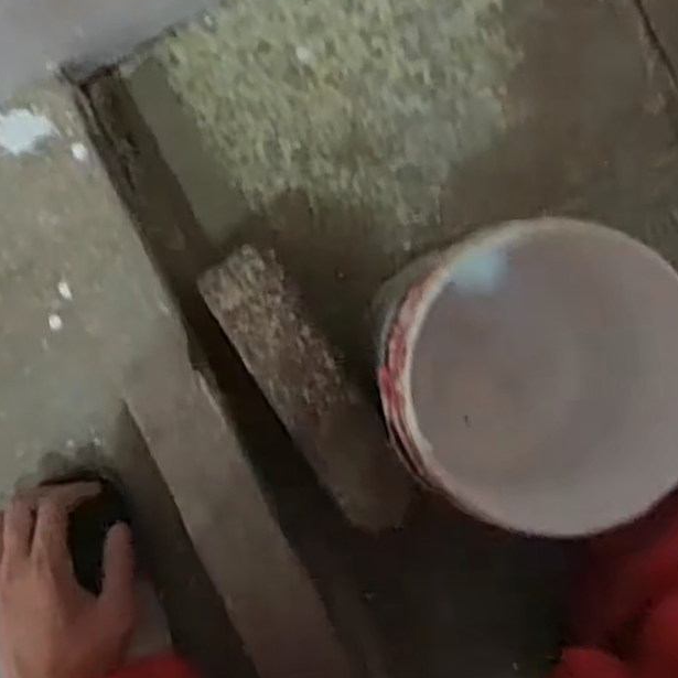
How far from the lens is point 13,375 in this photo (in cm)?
61.2

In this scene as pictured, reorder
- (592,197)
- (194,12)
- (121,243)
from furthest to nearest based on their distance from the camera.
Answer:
(592,197), (194,12), (121,243)

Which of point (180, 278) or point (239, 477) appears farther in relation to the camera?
point (180, 278)

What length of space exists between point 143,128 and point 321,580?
356mm

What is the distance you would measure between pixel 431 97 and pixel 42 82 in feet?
0.97

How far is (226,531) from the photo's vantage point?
578 millimetres

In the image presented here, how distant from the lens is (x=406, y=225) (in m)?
0.67

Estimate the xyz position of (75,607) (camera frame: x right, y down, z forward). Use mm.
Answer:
(-169, 172, 540)

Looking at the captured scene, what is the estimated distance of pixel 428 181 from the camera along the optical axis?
0.67 meters

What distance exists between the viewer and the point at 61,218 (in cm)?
55.5

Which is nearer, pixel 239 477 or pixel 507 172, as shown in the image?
pixel 239 477

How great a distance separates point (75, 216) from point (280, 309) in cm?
15.2

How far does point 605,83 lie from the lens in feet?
2.25

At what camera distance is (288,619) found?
572mm

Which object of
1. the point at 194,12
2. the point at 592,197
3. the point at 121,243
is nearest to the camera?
the point at 121,243

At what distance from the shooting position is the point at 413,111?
0.67 metres

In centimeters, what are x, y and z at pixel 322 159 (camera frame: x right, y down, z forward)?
(-1.4, -14.0, 65.9)

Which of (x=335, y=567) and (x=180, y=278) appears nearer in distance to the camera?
(x=335, y=567)

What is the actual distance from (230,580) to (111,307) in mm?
201

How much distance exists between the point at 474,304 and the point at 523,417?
95 millimetres

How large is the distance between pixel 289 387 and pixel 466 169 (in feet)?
0.78

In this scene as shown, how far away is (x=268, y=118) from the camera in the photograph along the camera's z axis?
0.65 metres

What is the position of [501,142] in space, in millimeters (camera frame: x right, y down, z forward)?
(125, -154, 677)
